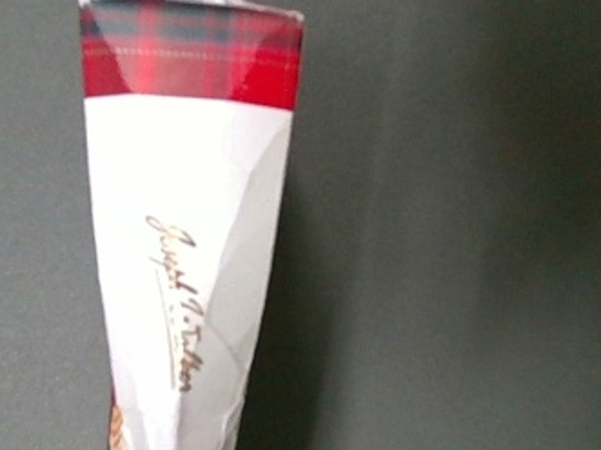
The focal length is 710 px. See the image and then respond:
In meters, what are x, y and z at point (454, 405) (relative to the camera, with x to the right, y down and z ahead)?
(0.052, 0.061, 0.237)

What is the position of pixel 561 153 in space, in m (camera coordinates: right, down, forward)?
(0.085, -0.023, 0.239)

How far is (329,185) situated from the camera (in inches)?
9.10

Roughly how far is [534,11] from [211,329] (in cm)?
16.9

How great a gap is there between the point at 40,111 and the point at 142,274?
0.122 m

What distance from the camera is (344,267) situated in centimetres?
23.2

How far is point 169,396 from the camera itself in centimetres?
11.9

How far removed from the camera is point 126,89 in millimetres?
124

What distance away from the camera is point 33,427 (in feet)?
0.729

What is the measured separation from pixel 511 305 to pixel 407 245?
0.041m

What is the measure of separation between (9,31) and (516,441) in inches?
8.38

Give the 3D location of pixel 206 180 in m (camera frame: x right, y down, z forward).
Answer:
(-0.016, -0.007, 0.122)

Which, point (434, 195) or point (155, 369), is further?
point (434, 195)

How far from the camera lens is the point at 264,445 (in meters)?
0.231

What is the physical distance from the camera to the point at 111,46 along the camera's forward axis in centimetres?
12.5

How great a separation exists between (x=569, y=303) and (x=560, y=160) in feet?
0.157

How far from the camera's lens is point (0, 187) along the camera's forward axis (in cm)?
22.0

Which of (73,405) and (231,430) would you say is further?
(73,405)

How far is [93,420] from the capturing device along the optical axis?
224mm

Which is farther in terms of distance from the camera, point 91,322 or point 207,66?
point 91,322

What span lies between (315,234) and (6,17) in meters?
0.117
